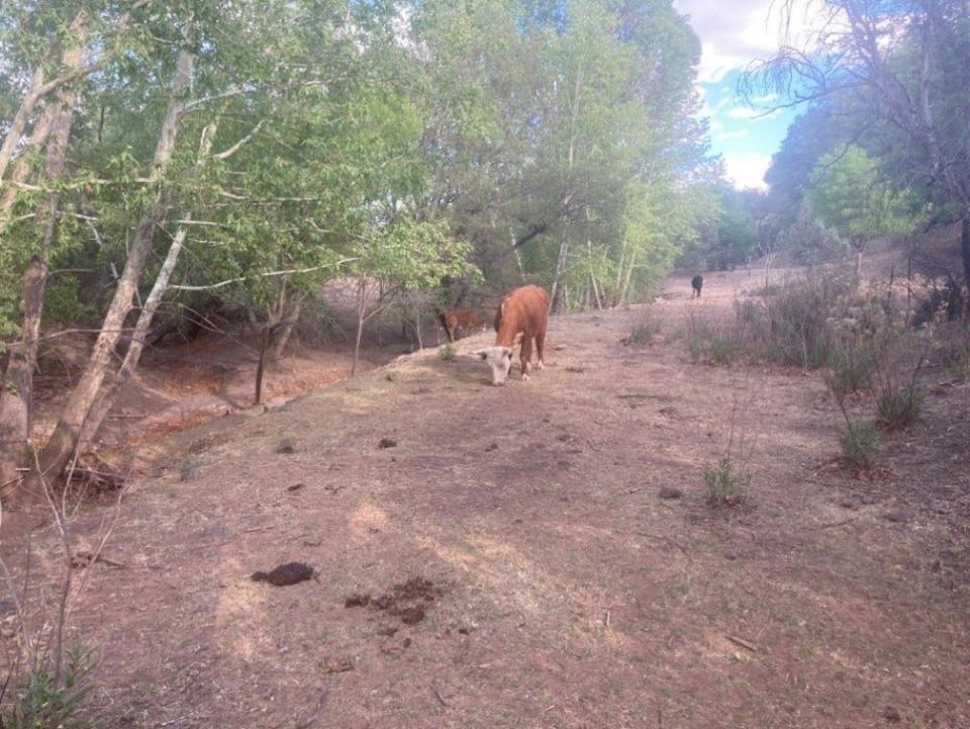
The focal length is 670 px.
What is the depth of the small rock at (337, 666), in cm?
333.0
